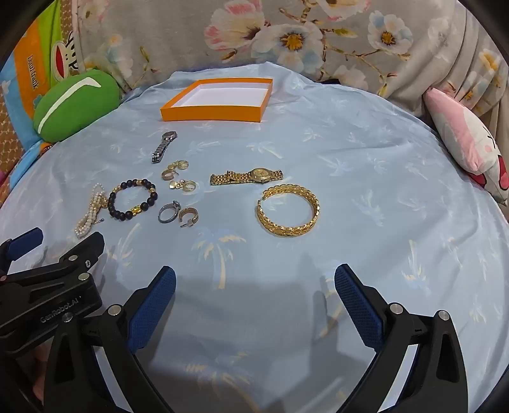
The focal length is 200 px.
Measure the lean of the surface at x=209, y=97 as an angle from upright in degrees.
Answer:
83 degrees
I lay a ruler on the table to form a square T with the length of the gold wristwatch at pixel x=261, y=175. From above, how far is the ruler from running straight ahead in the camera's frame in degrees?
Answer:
3 degrees
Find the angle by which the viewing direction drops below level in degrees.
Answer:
46 degrees
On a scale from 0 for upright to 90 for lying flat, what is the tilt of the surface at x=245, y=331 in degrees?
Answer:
90 degrees
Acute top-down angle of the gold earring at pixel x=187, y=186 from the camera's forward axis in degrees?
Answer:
90 degrees
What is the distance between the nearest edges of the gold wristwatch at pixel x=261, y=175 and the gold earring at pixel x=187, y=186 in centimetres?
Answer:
1.6 cm
